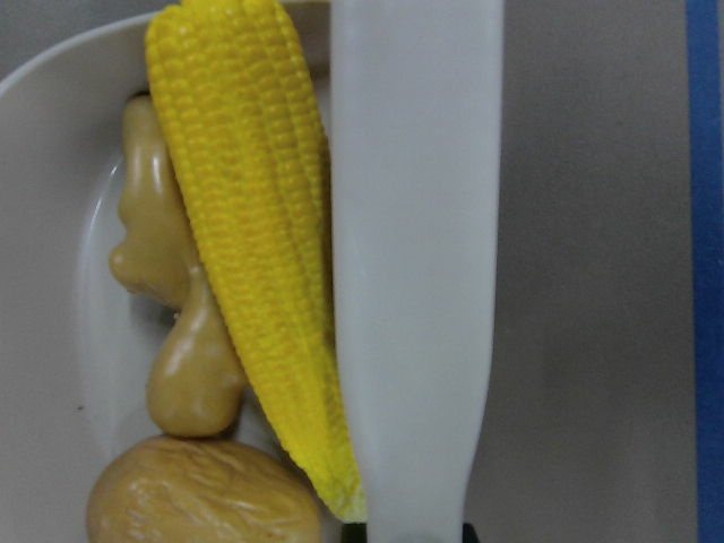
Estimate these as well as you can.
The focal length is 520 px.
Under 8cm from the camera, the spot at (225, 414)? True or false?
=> false
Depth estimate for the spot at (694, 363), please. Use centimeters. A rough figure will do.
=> I'd estimate 18cm.
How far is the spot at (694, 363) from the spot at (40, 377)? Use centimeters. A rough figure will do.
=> Somewhere around 25cm.
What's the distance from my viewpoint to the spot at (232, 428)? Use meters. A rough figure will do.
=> That's 0.21m.
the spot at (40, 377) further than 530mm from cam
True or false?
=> false
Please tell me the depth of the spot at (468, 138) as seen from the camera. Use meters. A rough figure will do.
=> 0.11m.
